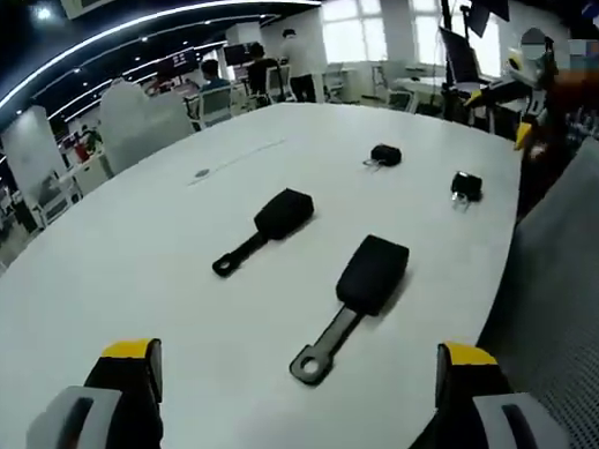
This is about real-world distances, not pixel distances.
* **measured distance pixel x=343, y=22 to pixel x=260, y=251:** 536.9 cm.
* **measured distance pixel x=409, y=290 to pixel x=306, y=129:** 58.2 cm.
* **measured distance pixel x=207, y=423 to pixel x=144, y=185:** 57.0 cm.
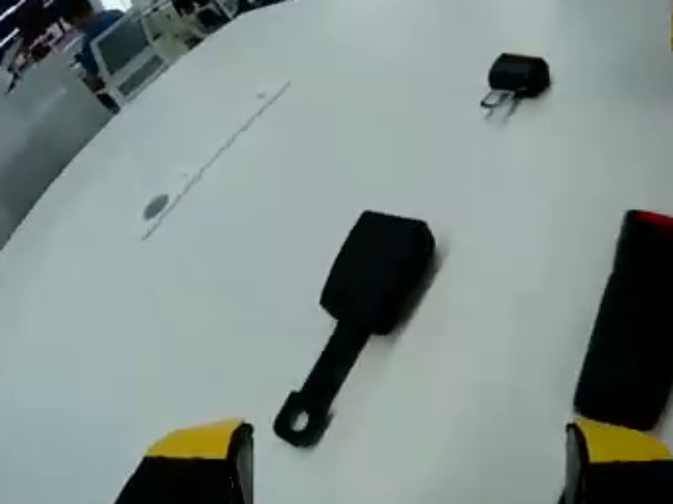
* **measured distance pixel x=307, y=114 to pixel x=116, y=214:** 29.1 cm.
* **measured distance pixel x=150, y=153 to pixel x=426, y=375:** 54.0 cm.
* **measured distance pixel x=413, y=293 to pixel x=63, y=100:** 103.5 cm.
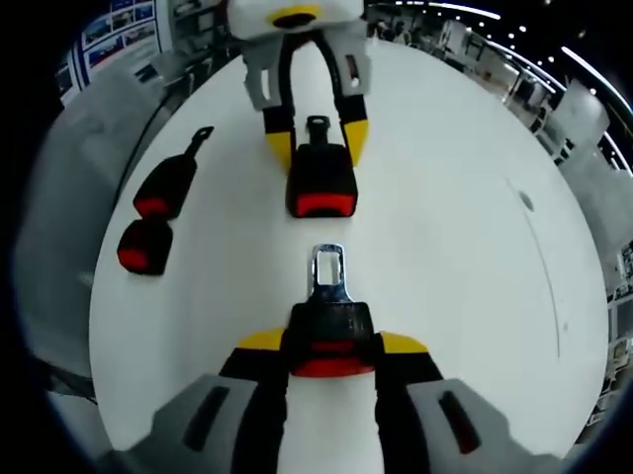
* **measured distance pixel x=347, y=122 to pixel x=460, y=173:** 17.5 cm.
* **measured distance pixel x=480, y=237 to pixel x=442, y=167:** 10.0 cm.
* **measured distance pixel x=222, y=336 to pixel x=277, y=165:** 16.3 cm.
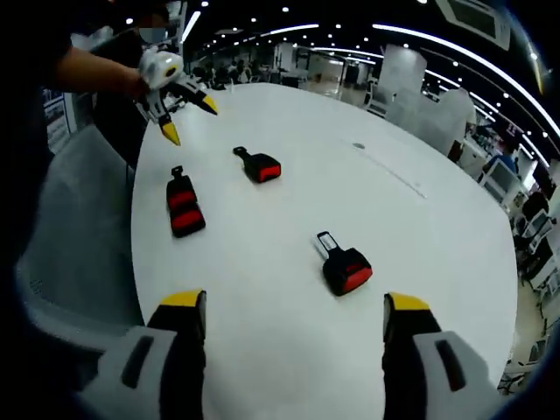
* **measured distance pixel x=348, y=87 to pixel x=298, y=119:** 503.0 cm.
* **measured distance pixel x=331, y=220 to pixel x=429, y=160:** 60.2 cm.
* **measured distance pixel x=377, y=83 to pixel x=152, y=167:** 524.5 cm.
